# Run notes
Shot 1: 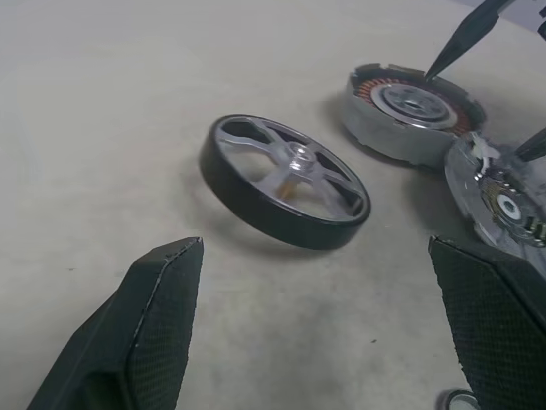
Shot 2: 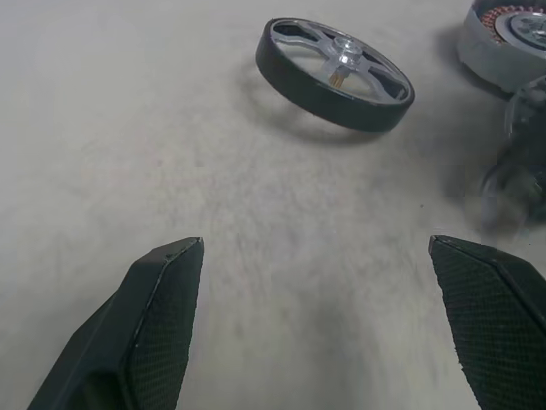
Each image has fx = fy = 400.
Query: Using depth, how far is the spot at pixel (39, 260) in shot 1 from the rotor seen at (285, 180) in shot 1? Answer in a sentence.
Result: The spot at pixel (39, 260) in shot 1 and the rotor seen at (285, 180) in shot 1 are 8 centimeters apart.
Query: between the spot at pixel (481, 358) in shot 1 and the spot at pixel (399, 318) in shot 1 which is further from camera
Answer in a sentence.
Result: Ranking the spot at pixel (481, 358) in shot 1 and the spot at pixel (399, 318) in shot 1 by depth, the farther comes out as the spot at pixel (399, 318) in shot 1.
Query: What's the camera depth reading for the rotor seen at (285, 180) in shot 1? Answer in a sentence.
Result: The depth at the rotor seen at (285, 180) in shot 1 is 14 centimeters.
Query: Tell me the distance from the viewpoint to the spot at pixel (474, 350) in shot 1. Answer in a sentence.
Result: The z-distance from the camera to the spot at pixel (474, 350) in shot 1 is 8 centimeters.
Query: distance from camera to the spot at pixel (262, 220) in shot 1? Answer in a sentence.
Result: The spot at pixel (262, 220) in shot 1 has a depth from the camera of 12 centimeters.
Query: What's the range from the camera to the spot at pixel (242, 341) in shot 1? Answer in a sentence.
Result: The spot at pixel (242, 341) in shot 1 is at a depth of 11 centimeters.
